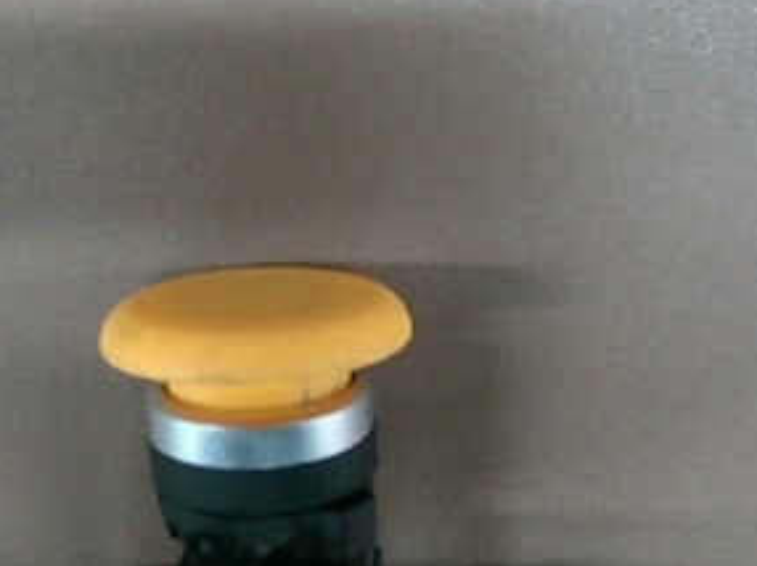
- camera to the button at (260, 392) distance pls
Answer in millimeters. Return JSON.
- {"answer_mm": 128}
